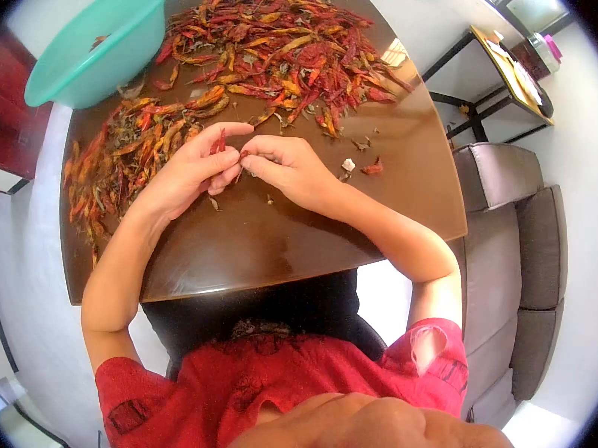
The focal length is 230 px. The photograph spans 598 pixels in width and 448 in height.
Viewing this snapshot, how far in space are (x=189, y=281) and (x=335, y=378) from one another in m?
0.240

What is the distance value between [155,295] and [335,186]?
296mm

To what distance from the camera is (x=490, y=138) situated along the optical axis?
130.4 cm

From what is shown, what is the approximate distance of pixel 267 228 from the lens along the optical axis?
0.327 meters

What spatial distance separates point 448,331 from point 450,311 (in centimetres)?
4.1

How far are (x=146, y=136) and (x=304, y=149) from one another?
0.783 feet

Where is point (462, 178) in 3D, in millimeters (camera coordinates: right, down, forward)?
(639, -179, 718)

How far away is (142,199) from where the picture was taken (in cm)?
20.5

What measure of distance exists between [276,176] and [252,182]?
3.56 inches

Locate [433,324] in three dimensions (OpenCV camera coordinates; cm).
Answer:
(17.7, 13.0, 24.1)

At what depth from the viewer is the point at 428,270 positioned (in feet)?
0.952

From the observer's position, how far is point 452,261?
0.956 feet

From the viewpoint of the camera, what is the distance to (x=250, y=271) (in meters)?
0.323

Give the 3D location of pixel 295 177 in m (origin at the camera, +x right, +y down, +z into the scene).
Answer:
(-0.003, -0.049, 0.239)

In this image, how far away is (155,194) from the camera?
0.678ft

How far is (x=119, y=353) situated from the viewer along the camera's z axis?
0.199 m

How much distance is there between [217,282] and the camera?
30.9 cm

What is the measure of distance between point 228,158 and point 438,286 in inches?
12.91
